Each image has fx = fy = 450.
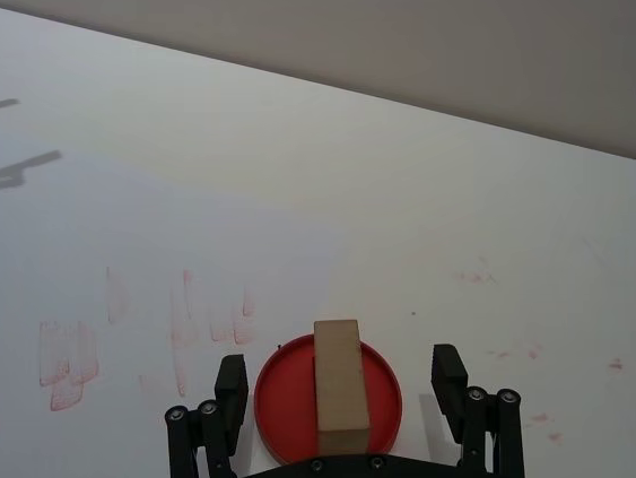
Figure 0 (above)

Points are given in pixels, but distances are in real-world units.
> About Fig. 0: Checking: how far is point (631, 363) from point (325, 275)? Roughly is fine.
173 mm.
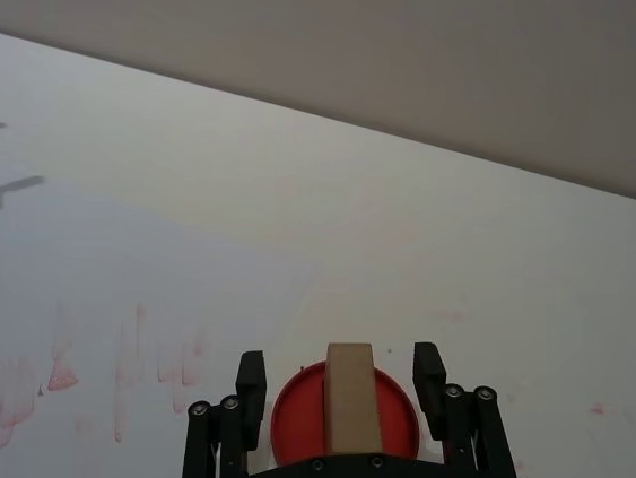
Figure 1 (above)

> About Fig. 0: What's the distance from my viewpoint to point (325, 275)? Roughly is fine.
255 mm.
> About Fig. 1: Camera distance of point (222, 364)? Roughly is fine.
219 mm.
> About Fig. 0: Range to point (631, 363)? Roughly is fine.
231 mm.
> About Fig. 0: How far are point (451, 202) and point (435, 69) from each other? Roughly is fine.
141 mm.
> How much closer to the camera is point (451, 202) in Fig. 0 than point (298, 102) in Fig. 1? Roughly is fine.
113 mm.
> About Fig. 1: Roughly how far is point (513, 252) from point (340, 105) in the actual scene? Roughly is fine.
207 mm.
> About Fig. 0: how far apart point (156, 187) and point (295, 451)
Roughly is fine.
194 mm.
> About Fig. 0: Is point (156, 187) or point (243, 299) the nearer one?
Point (243, 299).
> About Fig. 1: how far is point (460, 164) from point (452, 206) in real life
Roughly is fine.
63 mm.
